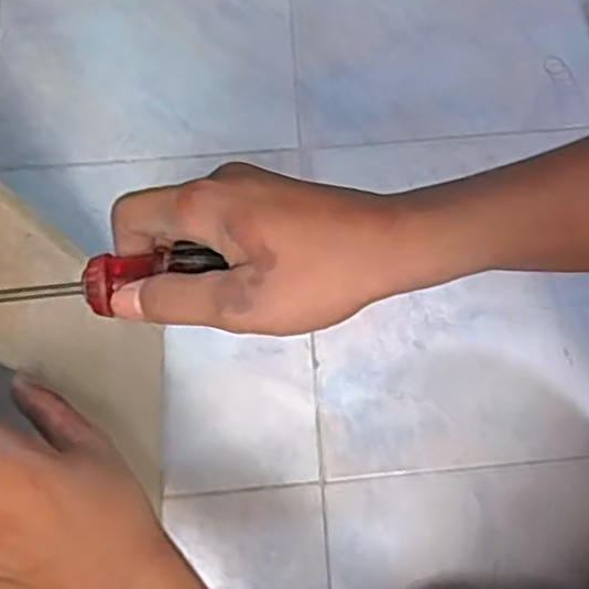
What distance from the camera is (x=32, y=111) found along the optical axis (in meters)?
1.012

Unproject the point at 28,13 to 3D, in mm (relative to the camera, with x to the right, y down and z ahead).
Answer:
(-367, -392, 1075)

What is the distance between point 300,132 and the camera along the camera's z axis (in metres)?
0.965

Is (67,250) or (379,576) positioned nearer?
(67,250)

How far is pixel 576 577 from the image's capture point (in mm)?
758

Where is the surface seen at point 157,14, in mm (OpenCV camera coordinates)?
(-190, -394, 1068)

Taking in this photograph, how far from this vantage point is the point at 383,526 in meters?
0.791

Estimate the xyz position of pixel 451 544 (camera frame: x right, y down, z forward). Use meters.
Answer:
(0.164, 0.257, 0.782)

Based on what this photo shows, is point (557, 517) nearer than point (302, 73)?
Yes

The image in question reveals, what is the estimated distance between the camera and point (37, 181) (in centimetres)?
98.6

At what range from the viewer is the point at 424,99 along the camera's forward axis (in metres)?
0.977

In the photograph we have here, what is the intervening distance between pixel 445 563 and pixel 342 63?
641 millimetres

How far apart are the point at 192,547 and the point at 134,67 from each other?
62.2 cm

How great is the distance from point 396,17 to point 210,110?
0.297 metres

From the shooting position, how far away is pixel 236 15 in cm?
105.5

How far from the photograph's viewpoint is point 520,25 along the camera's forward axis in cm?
100.7

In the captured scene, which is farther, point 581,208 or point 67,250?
point 67,250

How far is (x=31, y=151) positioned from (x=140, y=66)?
185 millimetres

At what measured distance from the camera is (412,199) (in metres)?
0.348

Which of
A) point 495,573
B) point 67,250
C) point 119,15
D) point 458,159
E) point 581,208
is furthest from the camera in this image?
point 119,15

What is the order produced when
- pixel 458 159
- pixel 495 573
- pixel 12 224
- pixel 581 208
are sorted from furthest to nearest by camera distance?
1. pixel 458 159
2. pixel 495 573
3. pixel 12 224
4. pixel 581 208

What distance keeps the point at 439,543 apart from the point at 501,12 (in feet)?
2.322

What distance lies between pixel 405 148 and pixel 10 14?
0.584 metres
